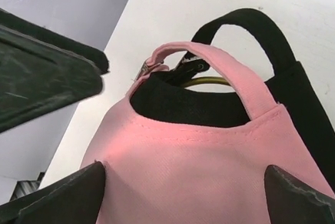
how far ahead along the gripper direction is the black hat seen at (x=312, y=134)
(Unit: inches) roughly 0.9in
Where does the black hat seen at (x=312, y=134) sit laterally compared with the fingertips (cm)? 6.8cm right
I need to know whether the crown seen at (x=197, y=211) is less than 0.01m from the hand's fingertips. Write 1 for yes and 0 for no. 0
